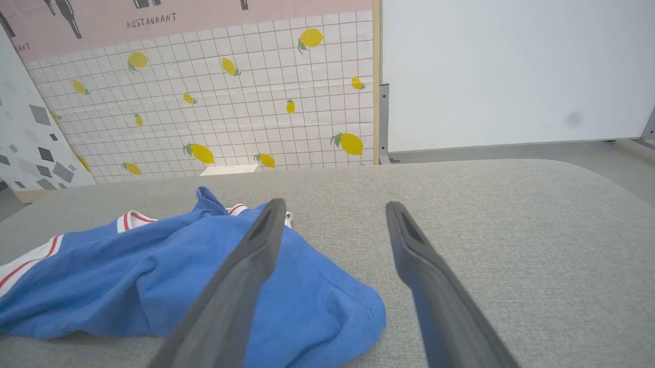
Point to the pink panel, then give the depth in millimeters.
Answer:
(208, 14), 686 millimeters

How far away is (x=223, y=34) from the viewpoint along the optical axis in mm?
711

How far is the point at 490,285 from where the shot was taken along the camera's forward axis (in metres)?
0.218

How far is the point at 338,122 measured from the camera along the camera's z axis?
81.9cm

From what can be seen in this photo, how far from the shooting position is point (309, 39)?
70.1 centimetres

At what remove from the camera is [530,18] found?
76.7cm

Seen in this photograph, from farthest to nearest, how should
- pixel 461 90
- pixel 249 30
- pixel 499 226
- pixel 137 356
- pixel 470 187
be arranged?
1. pixel 461 90
2. pixel 249 30
3. pixel 470 187
4. pixel 499 226
5. pixel 137 356

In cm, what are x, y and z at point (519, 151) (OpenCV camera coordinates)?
(75.8, -12.8, 99.3)

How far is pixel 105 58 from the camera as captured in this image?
762mm

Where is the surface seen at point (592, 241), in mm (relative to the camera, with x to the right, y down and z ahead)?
(269, 58, 248)

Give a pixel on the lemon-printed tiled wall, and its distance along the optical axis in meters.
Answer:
(229, 112), 0.831 meters

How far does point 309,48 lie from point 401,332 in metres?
0.729

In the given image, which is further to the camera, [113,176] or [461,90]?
[113,176]

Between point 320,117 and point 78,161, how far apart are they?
999 mm

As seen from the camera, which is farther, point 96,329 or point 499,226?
point 499,226

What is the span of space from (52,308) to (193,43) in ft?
2.469

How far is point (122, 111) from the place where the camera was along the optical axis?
0.854m

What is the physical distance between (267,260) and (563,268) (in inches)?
10.96

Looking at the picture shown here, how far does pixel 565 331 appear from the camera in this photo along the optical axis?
18.2 cm
